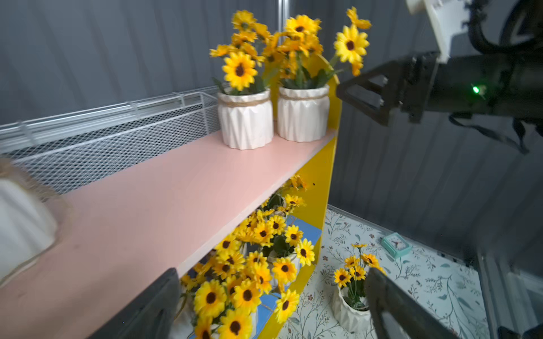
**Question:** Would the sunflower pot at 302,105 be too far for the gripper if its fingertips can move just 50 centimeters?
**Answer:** No.

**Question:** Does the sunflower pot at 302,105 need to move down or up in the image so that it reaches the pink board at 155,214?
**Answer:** Down.

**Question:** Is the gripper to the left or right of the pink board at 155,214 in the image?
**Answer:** Right.

